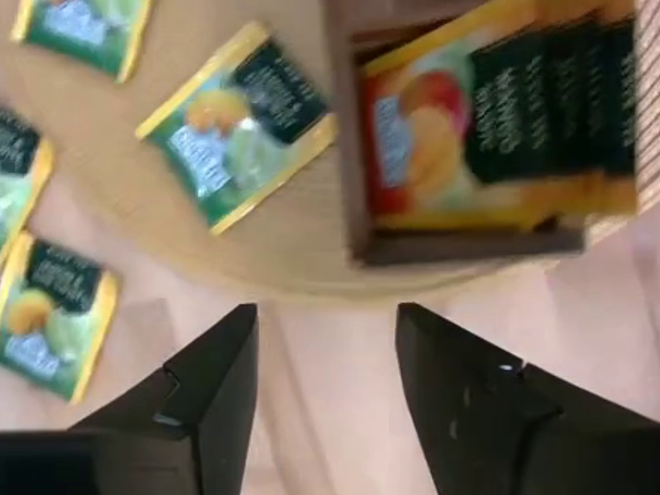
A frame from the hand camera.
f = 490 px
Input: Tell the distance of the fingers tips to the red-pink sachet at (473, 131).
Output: 8.3cm
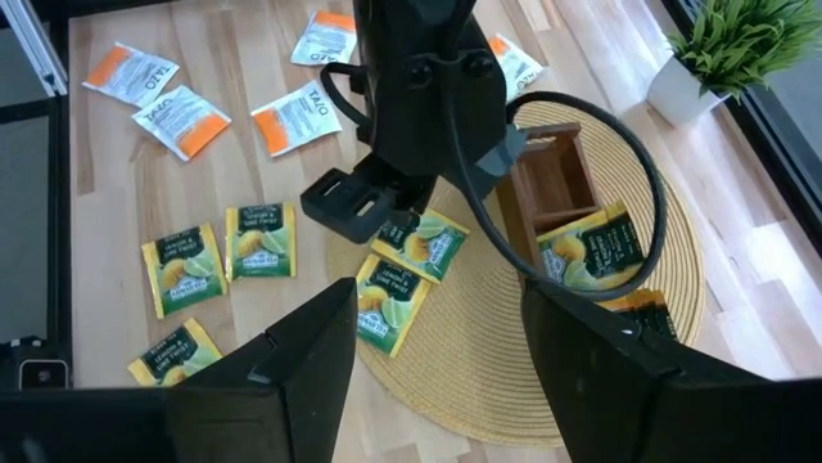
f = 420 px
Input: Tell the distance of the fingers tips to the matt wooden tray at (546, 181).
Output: 33.6cm
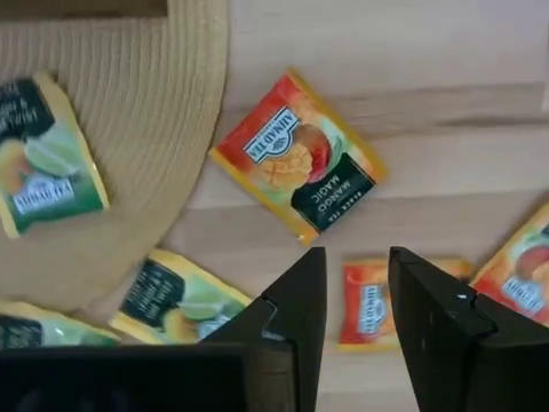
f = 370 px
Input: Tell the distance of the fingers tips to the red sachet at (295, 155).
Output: 10.5cm
